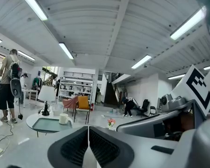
Input: Estimate depth: the cup @ (63, 118). (Unit: feet)
Output: 1.7 ft
Input: Distance of the cup @ (63, 118) relative to the spot at (31, 86)? (Unit: feet)
Output: 18.4 ft
Input: Roughly how far is the spot at (76, 124) from the spot at (46, 86) in the actual scene? (Unit: feet)
Output: 5.4 ft
Input: quick check: the spot at (83, 36) or the spot at (76, 124) closer to cam?
Output: the spot at (76, 124)
Input: What's the distance to the spot at (41, 70) from the camera position? (Unit: feet)
Output: 13.8 ft
Input: Could you estimate how far the spot at (103, 80) is from the camera? (Unit: feet)
Output: 16.6 ft
Input: Depth to the spot at (31, 86), please. (Unit: feet)
Output: 11.1 ft
Input: Work out how far the spot at (93, 64) is from the camera's viewpoint. (Unit: feet)
Output: 14.1 ft
